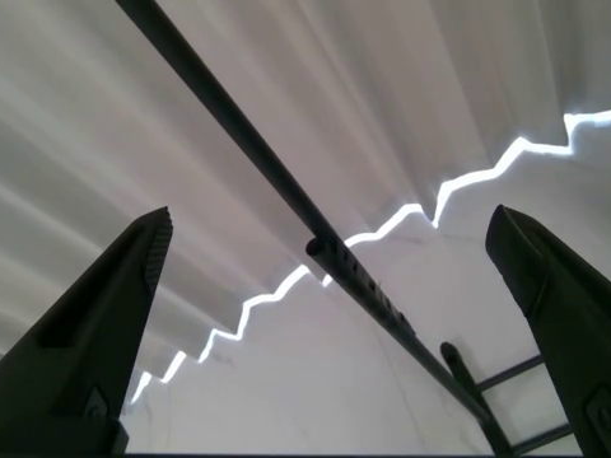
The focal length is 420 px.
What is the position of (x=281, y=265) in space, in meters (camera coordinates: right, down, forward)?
(-0.075, 0.118, 1.340)

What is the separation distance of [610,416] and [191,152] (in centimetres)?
97.6

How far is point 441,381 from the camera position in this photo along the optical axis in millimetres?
641

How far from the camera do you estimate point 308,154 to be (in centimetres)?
111.8

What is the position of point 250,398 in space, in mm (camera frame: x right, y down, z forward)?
(-166, 513, 1238)

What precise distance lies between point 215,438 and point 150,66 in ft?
3.389

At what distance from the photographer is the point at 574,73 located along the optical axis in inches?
44.09

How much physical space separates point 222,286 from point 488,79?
980 millimetres

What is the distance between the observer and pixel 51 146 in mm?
913

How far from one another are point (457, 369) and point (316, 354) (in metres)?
0.410

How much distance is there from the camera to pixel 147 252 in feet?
0.612

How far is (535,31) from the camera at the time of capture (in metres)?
1.017

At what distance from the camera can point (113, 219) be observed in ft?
3.498

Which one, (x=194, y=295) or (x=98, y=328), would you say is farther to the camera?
(x=194, y=295)

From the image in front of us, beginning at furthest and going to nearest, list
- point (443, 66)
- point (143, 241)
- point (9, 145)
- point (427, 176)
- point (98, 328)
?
point (427, 176)
point (443, 66)
point (9, 145)
point (143, 241)
point (98, 328)

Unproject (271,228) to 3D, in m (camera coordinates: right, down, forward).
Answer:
(-0.097, -0.001, 1.199)

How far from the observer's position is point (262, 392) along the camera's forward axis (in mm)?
1227

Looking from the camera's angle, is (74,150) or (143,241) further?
(74,150)

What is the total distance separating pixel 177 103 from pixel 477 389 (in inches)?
36.77

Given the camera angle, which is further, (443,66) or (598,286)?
(443,66)

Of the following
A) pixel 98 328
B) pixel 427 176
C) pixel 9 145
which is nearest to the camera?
pixel 98 328

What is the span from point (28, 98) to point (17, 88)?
26 mm

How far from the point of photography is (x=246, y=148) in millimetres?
316
